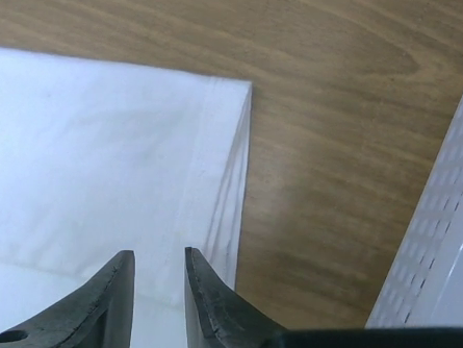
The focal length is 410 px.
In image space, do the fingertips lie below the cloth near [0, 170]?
yes

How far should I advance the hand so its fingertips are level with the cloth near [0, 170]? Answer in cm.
6.6 centimetres

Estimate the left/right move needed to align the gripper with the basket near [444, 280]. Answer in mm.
right by 106 millimetres

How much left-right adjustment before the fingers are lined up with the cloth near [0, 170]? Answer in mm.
left by 82 millimetres

